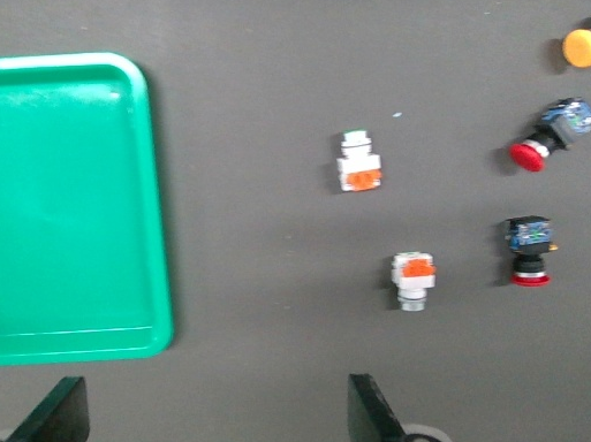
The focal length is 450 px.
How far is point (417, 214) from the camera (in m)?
0.51
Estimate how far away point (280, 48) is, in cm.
45.7
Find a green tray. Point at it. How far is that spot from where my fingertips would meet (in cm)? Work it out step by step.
Where the fingertips would meet: pixel (219, 404), depth ≈ 16.4 cm
Green tray: pixel (22, 155), depth ≈ 47.9 cm
Ahead = object depth - fingertip depth = 47.9 - 16.4 = 31.5 cm
Right of the fingertips ≈ -23.3 cm
Down from the fingertips ≈ -14.9 cm
Straight-line distance = sqrt(ahead^2 + right^2 + down^2) = sqrt(31.5^2 + (-23.3)^2 + (-14.9)^2) = 41.9 cm
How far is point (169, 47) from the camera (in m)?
0.46
